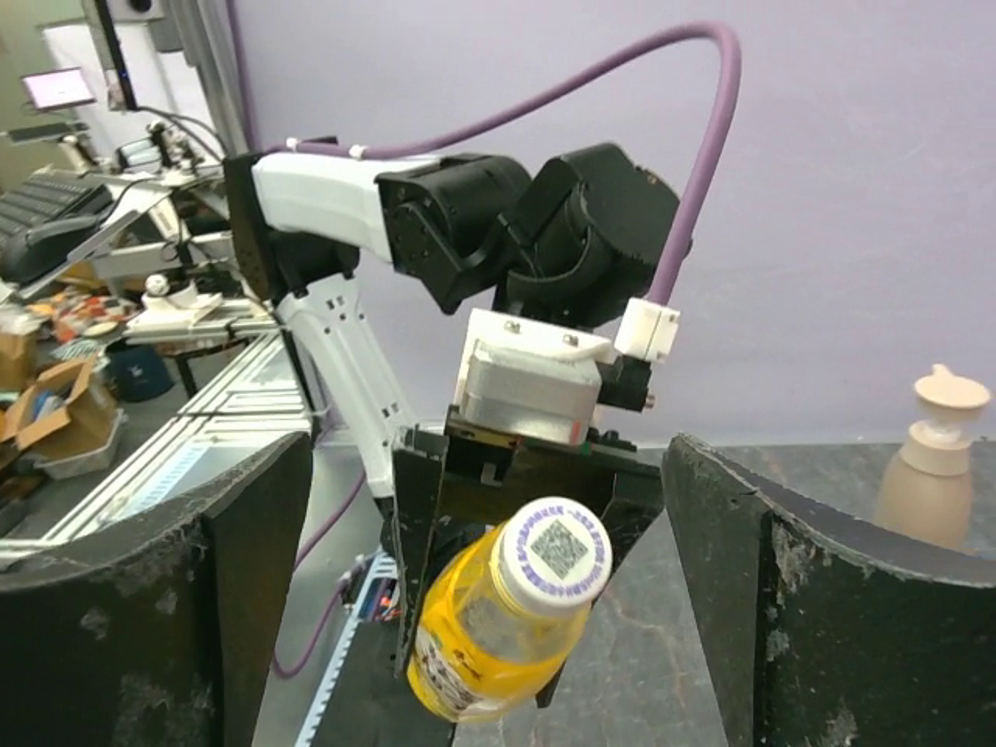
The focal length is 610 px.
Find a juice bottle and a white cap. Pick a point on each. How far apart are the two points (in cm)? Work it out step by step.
Juice bottle: pixel (506, 610), depth: about 16.8 cm
White cap: pixel (554, 548), depth: about 16.0 cm
Gap in the image plane: about 2.3 cm
Depth gap = 16.8 - 16.0 = 0.8 cm
Distance = sqrt(gap in the image plane^2 + depth gap^2) = sqrt(2.3^2 + 0.8^2) = 2.4 cm
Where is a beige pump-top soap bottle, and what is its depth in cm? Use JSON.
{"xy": [925, 497], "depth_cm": 48.4}
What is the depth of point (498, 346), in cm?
19.2
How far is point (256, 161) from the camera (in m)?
0.456
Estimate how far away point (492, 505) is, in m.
0.279
